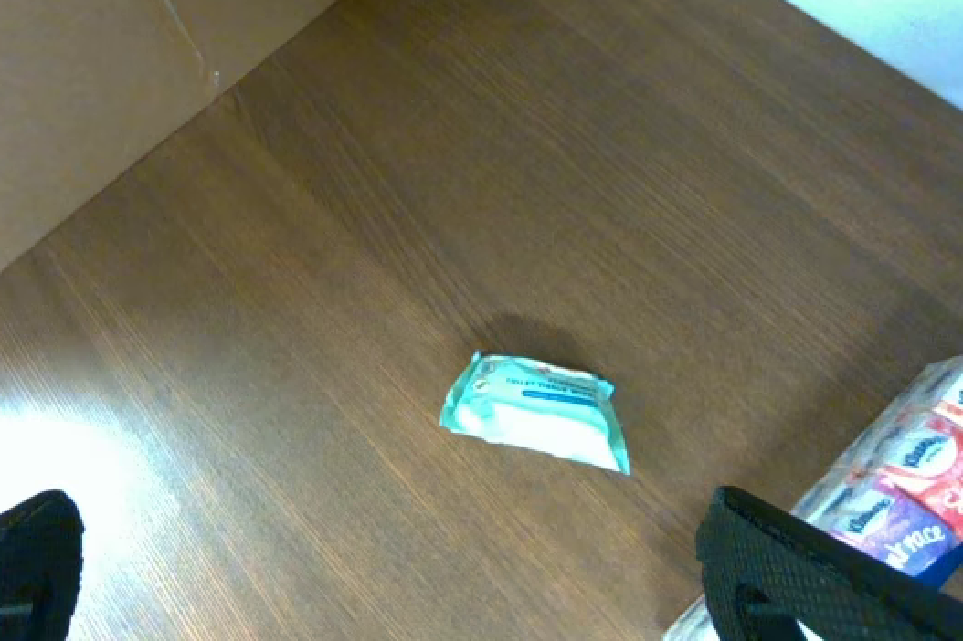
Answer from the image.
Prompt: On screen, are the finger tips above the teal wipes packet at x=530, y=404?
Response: No.

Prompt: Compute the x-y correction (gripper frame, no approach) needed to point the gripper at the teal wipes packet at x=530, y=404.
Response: You'd move 78 mm right and 153 mm down.

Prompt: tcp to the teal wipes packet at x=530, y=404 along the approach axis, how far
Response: It's 254 mm.

